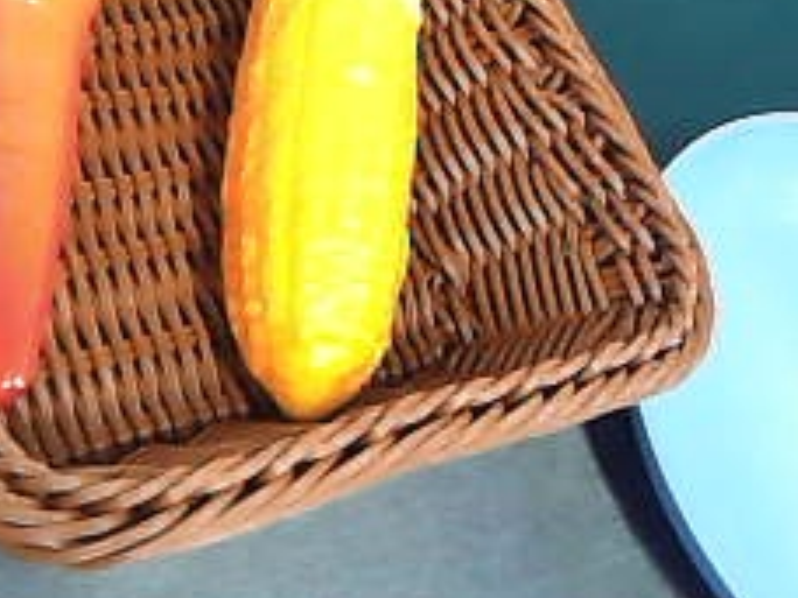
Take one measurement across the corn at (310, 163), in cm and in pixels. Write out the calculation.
Real size ≈ 4.5 cm
Edge pixels: (227, 157), (415, 172)
Apparent size = √((415 - 227)² + (172 - 157)²) = 189 px
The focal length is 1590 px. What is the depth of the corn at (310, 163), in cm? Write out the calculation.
Depth = focal length · real size / apparent size = 1590 · 4.5 / 189 = 37.9 cm
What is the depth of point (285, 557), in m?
0.366
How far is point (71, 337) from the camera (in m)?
0.359
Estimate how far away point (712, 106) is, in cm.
51.6
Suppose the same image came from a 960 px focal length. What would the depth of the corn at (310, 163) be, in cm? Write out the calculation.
Depth = focal length · real size / apparent size = 960 · 4.5 / 189 = 22.9 cm
